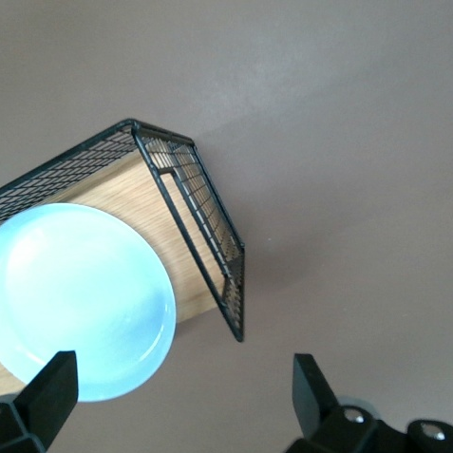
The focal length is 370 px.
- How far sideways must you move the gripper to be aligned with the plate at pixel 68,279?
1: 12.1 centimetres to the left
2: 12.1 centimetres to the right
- 1: 12.1 centimetres to the left
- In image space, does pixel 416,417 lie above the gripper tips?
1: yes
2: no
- 2: no
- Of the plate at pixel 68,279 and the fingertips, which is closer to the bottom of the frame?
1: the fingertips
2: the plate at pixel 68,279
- 1: the fingertips
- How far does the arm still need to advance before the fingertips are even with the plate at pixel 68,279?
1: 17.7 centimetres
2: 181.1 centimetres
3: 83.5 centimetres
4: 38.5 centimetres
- 1: 17.7 centimetres
